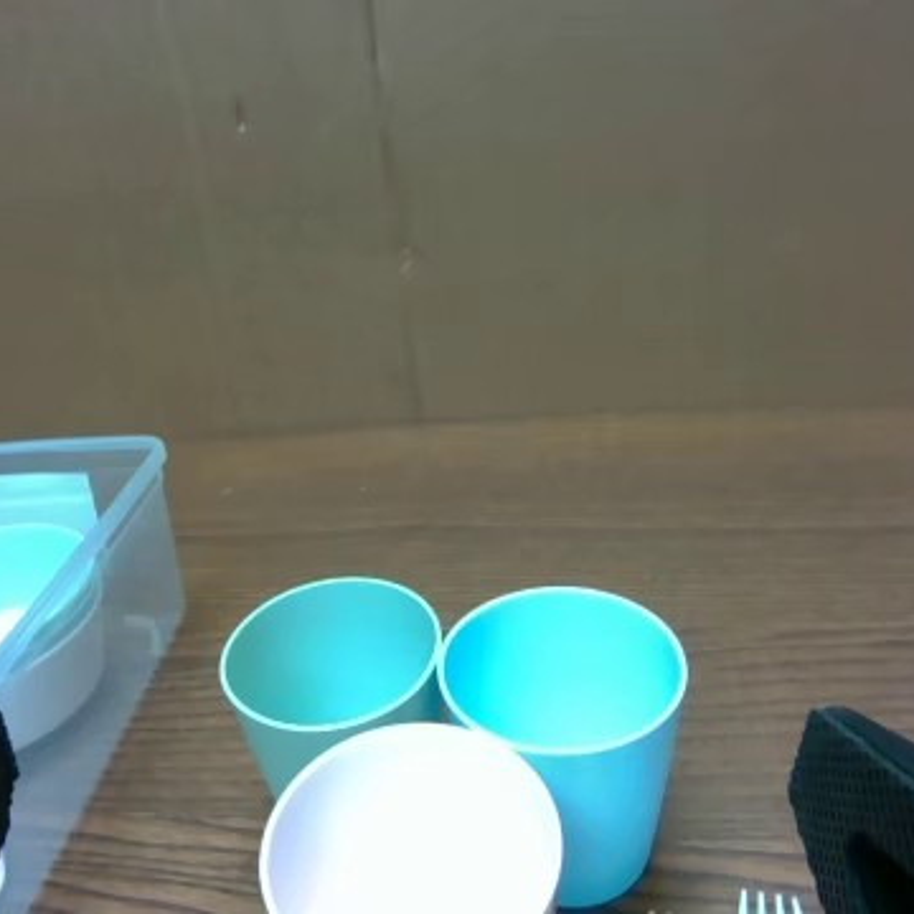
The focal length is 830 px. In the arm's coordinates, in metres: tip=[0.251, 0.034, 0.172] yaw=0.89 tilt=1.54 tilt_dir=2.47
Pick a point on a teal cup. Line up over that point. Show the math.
Teal cup: at (564, 661)
Where the gripper would land: below the image
Gap right in the image ≈ 0.045 m
Gap up in the image ≈ 0.162 m
Image right, in the arm's axes = (cos(yaw), sin(yaw)) = (cos(0.89), sin(0.89)) = (0.629, 0.777)
Image up, in the arm's axes = (-sin(yaw), cos(yaw)) = (-0.777, 0.629)
Move = gap right × image right + gap up × image up = 0.045 × (0.629, 0.777) + 0.162 × (-0.777, 0.629) = (-0.098, 0.137) m
Goal = tip + move = (0.251, 0.034) + (-0.098, 0.137) = (0.153, 0.171) m
Distance to move = √((-0.098)² + 0.137²) = 0.168 m
Lined up before moving (within 0.02 m)? 0.168 ≥ 0.02, so no
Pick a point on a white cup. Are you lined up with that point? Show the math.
White cup: at (412, 821)
Where the gripper would land: below the image
Gap right in the image ≈ -0.009 m
Gap up in the image ≈ 0.086 m
Image right, in the arm's axes = (cos(yaw), sin(yaw)) = (cos(0.89), sin(0.89)) = (0.629, 0.777)
Image up, in the arm's axes = (-sin(yaw), cos(yaw)) = (-0.777, 0.629)
Move = gap right × image right + gap up × image up = -0.009 × (0.629, 0.777) + 0.086 × (-0.777, 0.629) = (-0.072, 0.047) m
Goal = tip + move = (0.251, 0.034) + (-0.072, 0.047) = (0.179, 0.081) m
Distance to move = √((-0.072)² + 0.047²) = 0.086 m
Lined up (within 0.02 m)? 0.086 ≥ 0.02, so no
